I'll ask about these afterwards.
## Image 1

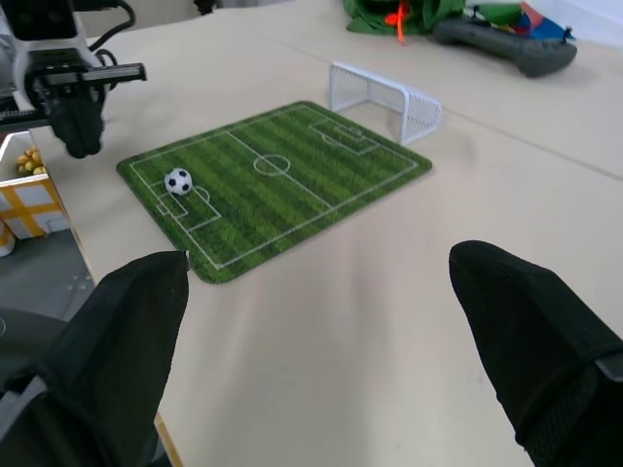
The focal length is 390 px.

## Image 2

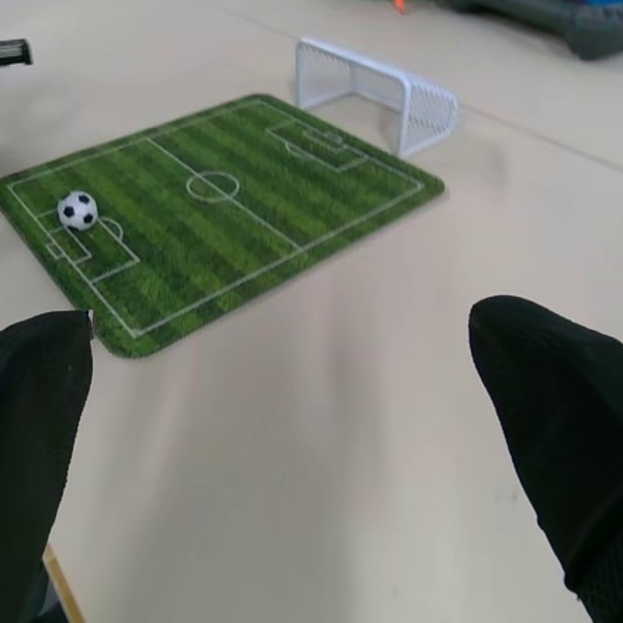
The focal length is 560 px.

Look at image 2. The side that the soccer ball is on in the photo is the left.
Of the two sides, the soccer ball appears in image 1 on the left.
